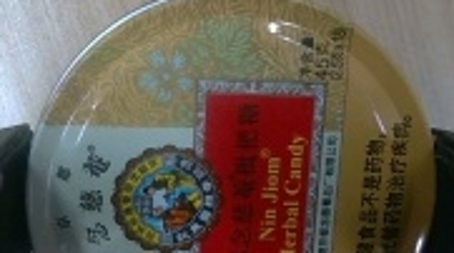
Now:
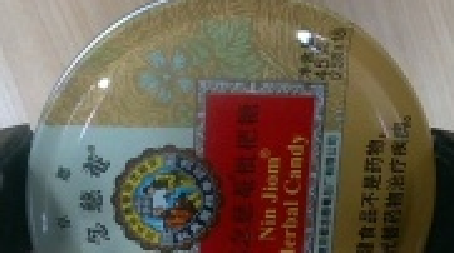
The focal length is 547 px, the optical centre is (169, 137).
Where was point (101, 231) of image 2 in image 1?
moved
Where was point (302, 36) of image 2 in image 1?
moved
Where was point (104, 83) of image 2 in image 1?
moved
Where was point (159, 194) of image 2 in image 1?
moved
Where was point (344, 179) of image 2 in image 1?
moved
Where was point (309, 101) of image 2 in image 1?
moved
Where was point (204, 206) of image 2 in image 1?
moved
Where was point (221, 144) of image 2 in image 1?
moved
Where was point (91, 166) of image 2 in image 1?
moved
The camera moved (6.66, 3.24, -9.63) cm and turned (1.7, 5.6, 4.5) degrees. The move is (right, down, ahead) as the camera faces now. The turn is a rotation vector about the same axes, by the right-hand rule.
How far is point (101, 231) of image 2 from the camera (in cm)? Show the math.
Match in image 1: it moved, so can't triangulate
Estimated depth ≈ 8.5 cm
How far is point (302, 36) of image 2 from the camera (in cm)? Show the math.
Match in image 1: it moved, so can't triangulate
Estimated depth ≈ 8.0 cm
